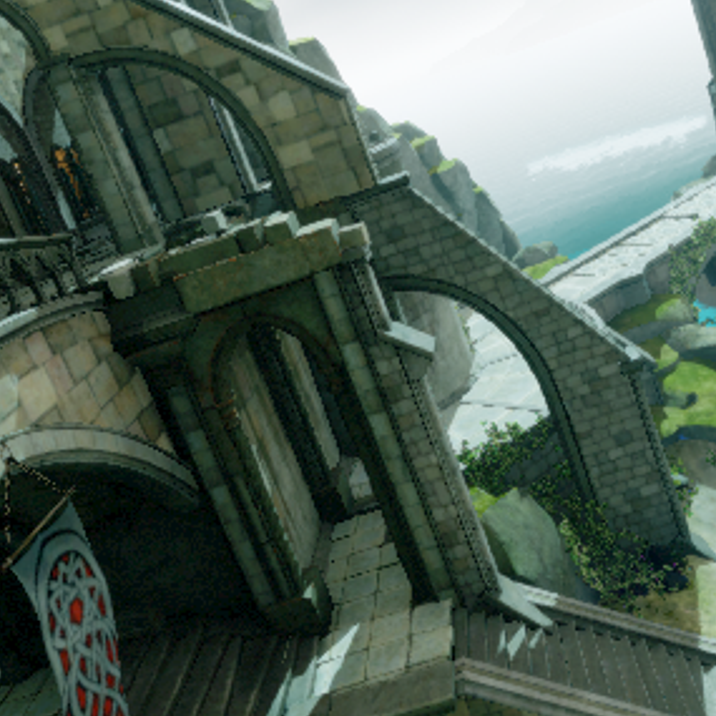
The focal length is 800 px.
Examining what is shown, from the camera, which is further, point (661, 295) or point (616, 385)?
point (661, 295)

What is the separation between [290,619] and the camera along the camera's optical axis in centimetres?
1728

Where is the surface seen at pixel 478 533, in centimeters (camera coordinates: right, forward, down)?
(245, 1664, 330)

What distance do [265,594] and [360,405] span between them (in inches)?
174

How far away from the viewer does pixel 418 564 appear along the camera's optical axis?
1690cm

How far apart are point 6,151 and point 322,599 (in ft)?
46.5

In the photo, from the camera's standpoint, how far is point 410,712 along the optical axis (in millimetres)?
14735

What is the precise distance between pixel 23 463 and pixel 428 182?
2502 cm

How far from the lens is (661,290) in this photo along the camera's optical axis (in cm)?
2998

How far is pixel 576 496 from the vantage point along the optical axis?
21.6 m

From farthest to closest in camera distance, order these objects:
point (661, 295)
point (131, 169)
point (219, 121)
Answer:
point (661, 295) > point (219, 121) > point (131, 169)

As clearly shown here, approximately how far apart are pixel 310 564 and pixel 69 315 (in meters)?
8.52

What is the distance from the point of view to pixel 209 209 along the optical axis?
22.9 metres

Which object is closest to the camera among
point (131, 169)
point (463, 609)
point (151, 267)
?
point (151, 267)

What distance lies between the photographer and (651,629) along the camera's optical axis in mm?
17674

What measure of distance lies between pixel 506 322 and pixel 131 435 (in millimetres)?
8659

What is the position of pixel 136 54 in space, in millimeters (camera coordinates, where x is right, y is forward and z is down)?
(-4912, 17516, -6823)

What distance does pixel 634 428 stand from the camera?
19570mm

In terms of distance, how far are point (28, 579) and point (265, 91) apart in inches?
420

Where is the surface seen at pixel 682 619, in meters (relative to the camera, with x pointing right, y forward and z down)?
(7.36, 18.91, 5.70)

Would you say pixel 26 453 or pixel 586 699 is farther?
pixel 586 699

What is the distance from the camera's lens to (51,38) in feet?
57.6

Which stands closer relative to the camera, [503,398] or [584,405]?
[584,405]
